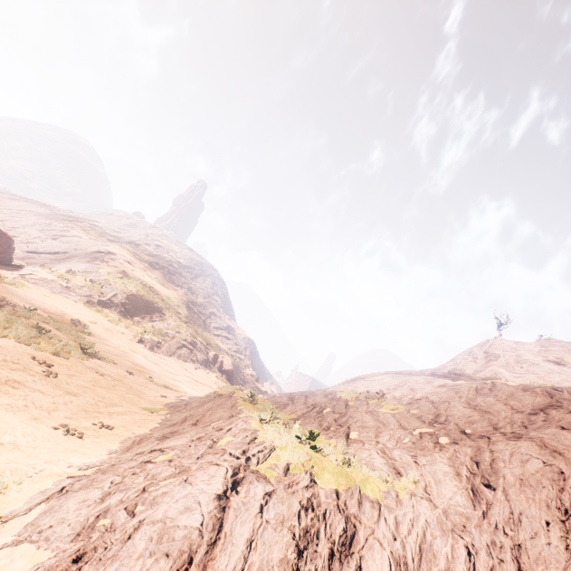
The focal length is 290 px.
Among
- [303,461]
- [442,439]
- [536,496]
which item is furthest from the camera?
[442,439]

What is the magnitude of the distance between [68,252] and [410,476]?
50505mm

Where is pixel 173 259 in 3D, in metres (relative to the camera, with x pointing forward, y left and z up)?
(67.46, 26.18, 6.06)

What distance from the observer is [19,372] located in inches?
363

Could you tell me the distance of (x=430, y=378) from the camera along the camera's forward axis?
16.0 m

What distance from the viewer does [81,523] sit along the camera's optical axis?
3963 mm

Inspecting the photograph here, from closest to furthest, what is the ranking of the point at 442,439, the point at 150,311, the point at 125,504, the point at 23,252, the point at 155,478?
1. the point at 125,504
2. the point at 155,478
3. the point at 442,439
4. the point at 150,311
5. the point at 23,252

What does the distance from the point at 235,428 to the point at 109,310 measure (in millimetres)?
28112

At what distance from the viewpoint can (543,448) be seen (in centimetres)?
696

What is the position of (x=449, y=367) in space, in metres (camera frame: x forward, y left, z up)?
(33.70, -19.04, -9.61)

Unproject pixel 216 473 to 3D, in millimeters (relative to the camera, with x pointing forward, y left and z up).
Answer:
(5134, 1224, -3349)

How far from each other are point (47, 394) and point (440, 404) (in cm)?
1366

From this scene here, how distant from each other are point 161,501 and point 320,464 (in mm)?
2990

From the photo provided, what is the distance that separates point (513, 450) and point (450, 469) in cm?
172

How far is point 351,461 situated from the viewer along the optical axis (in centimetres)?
634

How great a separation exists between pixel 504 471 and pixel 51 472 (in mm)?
9553

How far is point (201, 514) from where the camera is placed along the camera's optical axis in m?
4.19

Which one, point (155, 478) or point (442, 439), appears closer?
point (155, 478)

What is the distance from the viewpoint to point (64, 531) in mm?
3851

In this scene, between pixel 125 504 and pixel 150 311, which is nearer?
pixel 125 504

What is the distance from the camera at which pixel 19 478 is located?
4.87 metres

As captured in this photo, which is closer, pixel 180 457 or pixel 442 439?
pixel 180 457

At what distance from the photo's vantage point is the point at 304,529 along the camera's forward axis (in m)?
4.50
